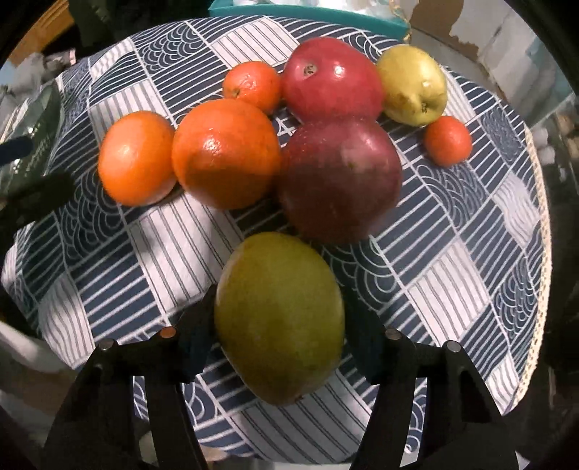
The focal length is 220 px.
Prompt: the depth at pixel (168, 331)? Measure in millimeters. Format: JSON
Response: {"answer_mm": 71}

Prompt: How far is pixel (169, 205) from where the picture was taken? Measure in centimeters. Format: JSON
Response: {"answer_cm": 14.7}

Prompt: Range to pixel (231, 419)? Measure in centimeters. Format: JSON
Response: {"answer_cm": 9.9}

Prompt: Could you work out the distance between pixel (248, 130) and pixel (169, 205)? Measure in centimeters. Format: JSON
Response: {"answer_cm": 8.3}

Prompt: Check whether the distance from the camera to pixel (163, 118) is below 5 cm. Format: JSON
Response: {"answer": false}

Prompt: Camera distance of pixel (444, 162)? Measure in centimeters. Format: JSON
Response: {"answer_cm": 14.1}

